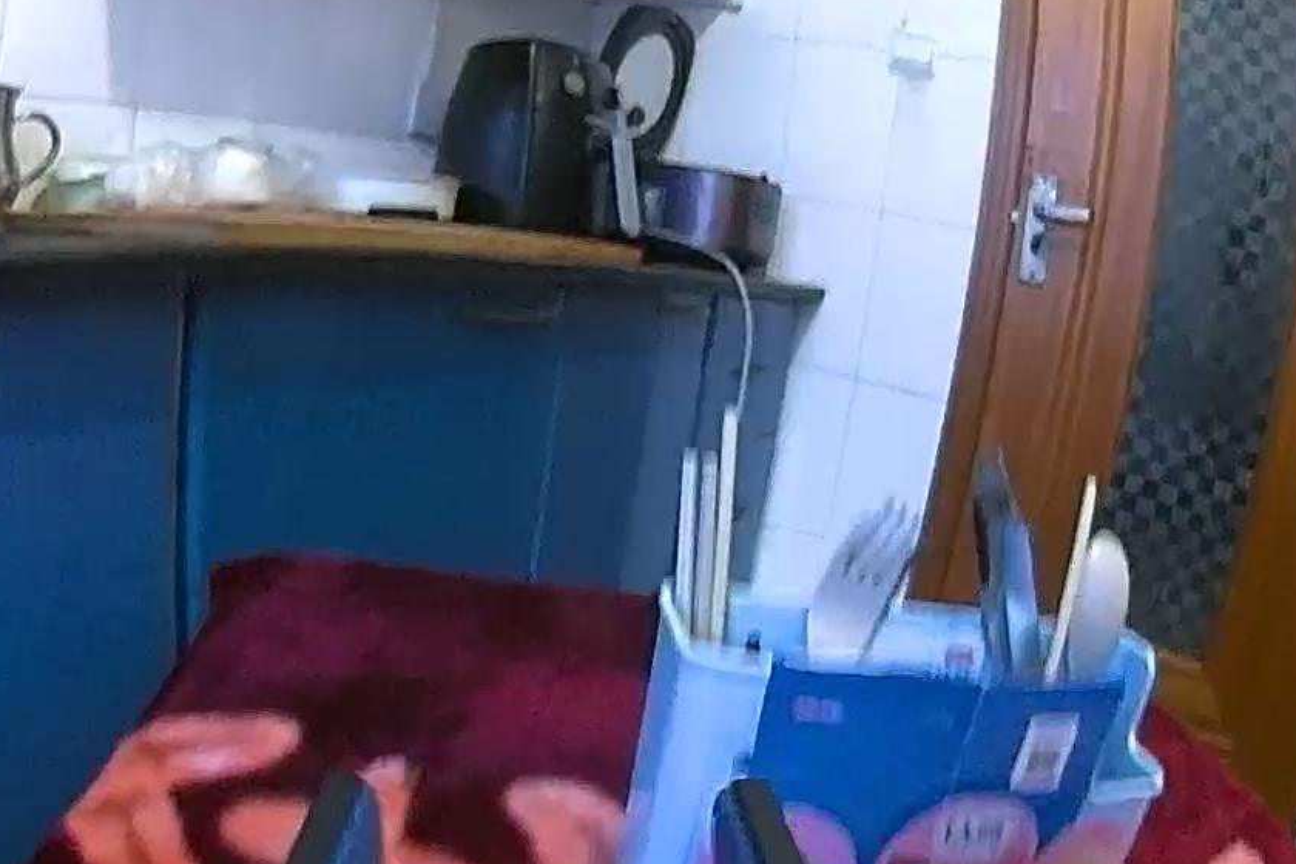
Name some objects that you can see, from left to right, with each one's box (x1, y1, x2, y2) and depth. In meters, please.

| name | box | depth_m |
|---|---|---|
| blue wall cabinet | [184, 278, 566, 625] | 0.814 |
| black air fryer | [435, 5, 694, 235] | 1.166 |
| blue wall cabinet | [537, 290, 708, 592] | 1.156 |
| fork | [805, 501, 920, 659] | 0.312 |
| white spoon | [1065, 529, 1131, 683] | 0.319 |

